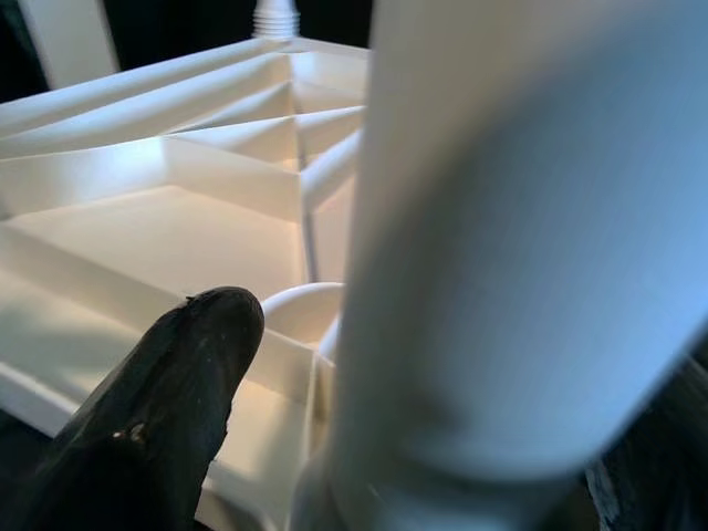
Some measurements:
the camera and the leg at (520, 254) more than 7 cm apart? Nope.
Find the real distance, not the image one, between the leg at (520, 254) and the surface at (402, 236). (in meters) 0.012 m.
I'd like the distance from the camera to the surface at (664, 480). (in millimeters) 59 mm.
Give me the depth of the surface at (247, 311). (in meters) 0.091 m.
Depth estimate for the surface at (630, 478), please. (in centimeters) 6.2 cm.
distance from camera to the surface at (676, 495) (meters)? 0.057 m.
